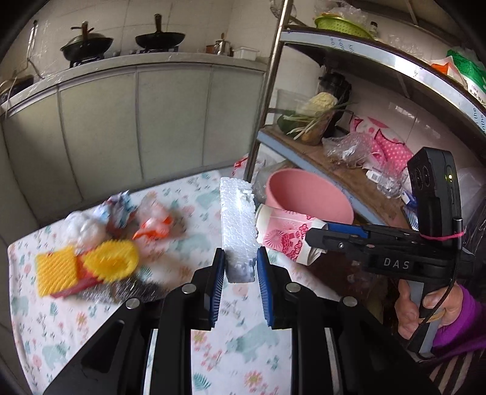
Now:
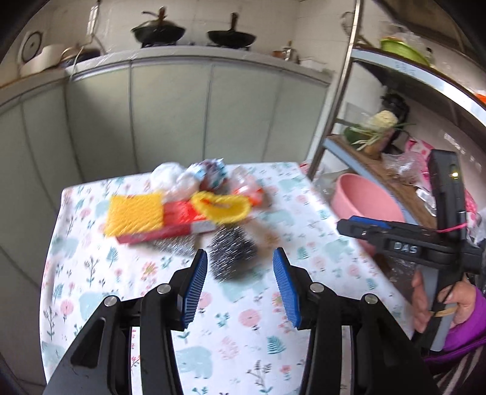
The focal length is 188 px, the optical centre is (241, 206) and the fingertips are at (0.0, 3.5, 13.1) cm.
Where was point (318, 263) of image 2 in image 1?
[240, 290]
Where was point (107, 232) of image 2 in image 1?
[40, 293]
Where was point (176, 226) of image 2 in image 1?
[90, 278]
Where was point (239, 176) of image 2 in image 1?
[145, 206]
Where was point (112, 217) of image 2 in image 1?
[40, 277]
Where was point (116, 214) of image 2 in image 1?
[42, 274]
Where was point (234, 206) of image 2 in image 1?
[117, 263]
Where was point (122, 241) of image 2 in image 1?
[56, 296]
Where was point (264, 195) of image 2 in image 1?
[178, 221]
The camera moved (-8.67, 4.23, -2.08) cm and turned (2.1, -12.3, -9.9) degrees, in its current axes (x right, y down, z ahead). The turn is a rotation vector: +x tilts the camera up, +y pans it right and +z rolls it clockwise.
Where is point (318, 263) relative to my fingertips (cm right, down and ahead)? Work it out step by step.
In image 1: (240, 290)
Lens distortion: too large to triangulate
Depth by eye ~ 25.1 cm
Right of the camera ~ 11.5 cm
Down from the camera ~ 8.4 cm
From the fingertips = (right, down, depth) - fingertips = (11.5, 8.4, 25.1) - (0.0, 3.5, 13.1) = (11.5, 4.9, 12.0) cm
Between the fingers? no
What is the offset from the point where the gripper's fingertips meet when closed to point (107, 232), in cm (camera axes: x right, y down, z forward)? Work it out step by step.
In image 1: (40, 293)
Lens distortion: too large to triangulate
Depth by eye ~ 18.0 cm
Right of the camera ~ -16.0 cm
Down from the camera ~ 3.1 cm
From the fingertips = (right, down, depth) - fingertips = (-16.0, 3.1, 18.0) - (0.0, 3.5, 13.1) = (-16.0, -0.4, 4.9) cm
Between the fingers? no
